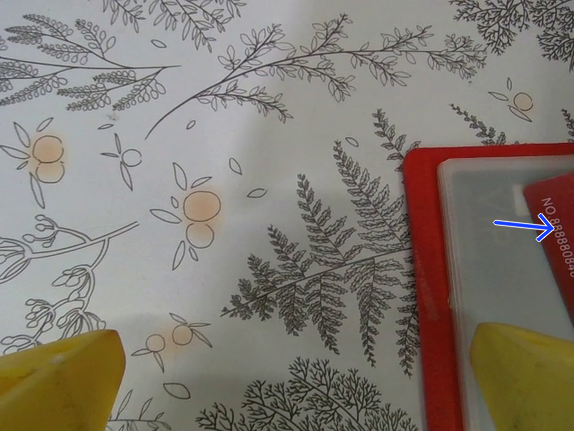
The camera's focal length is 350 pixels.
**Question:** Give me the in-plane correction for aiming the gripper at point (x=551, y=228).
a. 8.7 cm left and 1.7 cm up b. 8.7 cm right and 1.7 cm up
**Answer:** b. 8.7 cm right and 1.7 cm up

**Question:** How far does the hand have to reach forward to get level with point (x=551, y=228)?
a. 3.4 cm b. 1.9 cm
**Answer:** a. 3.4 cm

